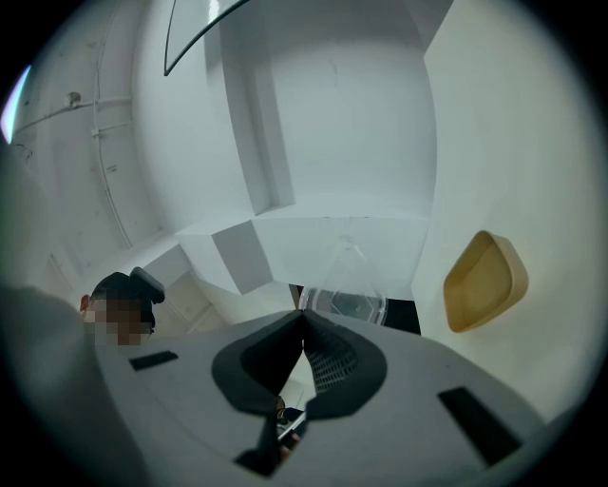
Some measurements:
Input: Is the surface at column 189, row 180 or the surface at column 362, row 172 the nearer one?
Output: the surface at column 362, row 172
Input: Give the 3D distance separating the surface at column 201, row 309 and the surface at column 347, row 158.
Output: 2603 mm
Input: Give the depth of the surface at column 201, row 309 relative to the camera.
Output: 1831 mm
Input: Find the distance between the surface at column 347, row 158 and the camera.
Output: 529 mm
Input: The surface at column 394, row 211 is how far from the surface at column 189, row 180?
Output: 1129 mm
